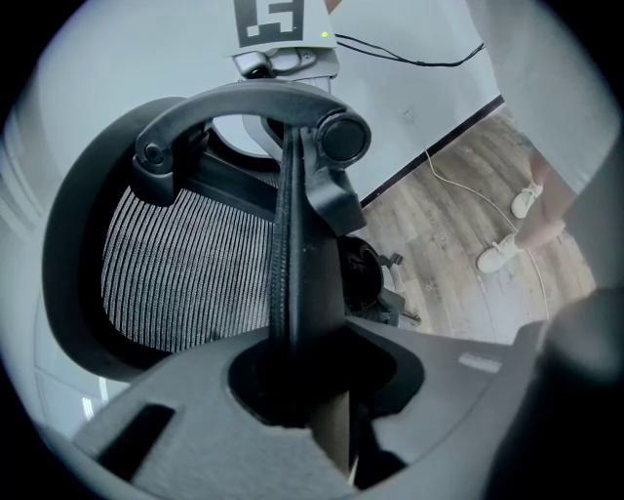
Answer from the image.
How far from the camera would you say the point at column 387, row 240 is?
a. 144.4 inches
b. 77.4 inches
c. 41.5 inches
c. 41.5 inches

Any idea how far the point at column 372, row 177 is from the point at column 444, row 219?
a. 22.9 inches
b. 32.4 inches
a. 22.9 inches

which is nearer, the point at column 448, row 290 or the point at column 382, row 231
a. the point at column 448, row 290
b. the point at column 382, row 231
a. the point at column 448, row 290

From where this photo was taken, how far away is the point at column 415, row 243?
a. 34.4 inches
b. 16.1 inches
a. 34.4 inches

How far back from the lens is the point at column 392, row 217?
a. 29.0 inches
b. 20.4 inches
c. 14.4 inches
d. 41.2 inches
d. 41.2 inches

How far do you reckon the point at column 387, row 240 is from the point at column 415, row 243?
a. 8.6 inches
b. 5.8 inches
a. 8.6 inches

